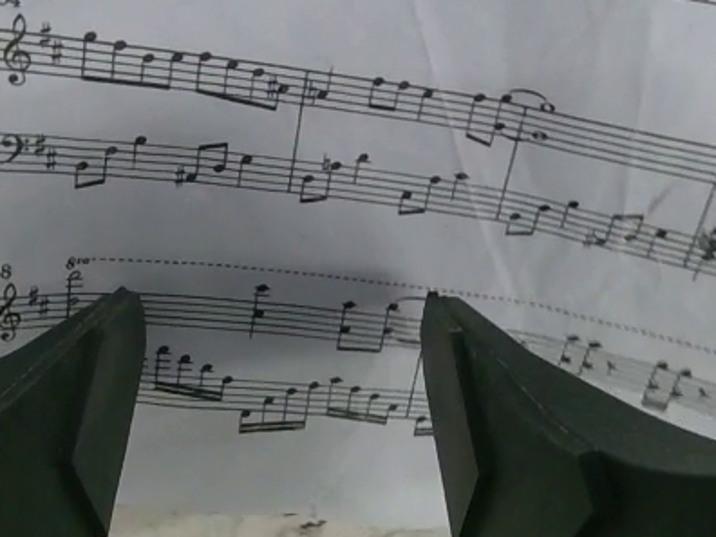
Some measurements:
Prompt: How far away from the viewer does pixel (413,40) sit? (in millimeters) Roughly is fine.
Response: about 149 millimeters

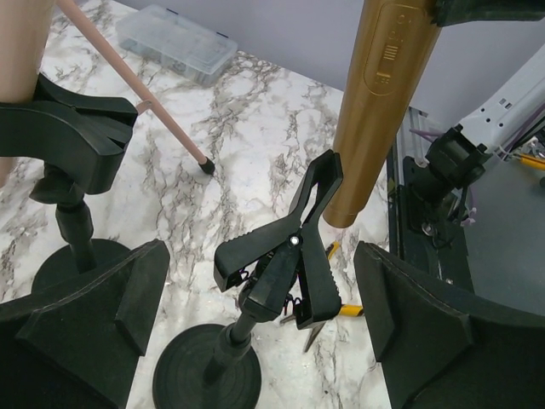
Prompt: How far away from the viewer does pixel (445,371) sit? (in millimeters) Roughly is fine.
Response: about 74 millimeters

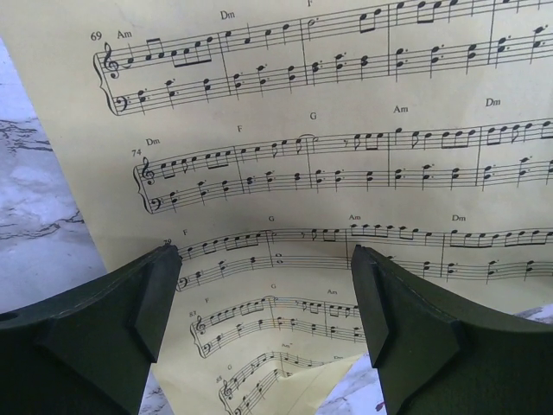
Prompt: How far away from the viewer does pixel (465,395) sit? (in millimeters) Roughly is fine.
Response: about 65 millimeters

